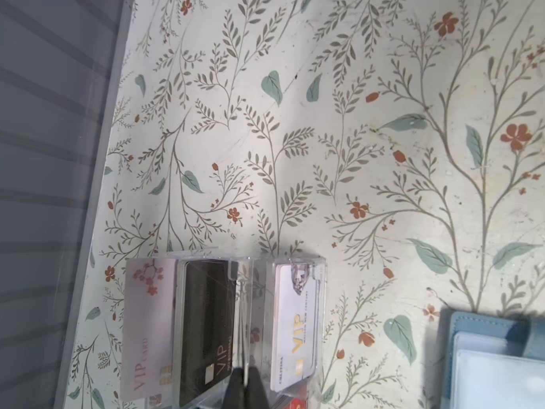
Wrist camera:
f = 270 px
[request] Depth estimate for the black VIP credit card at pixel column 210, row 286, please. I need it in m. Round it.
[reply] 0.18m.
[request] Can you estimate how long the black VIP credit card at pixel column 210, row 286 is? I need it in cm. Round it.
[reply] 9cm.
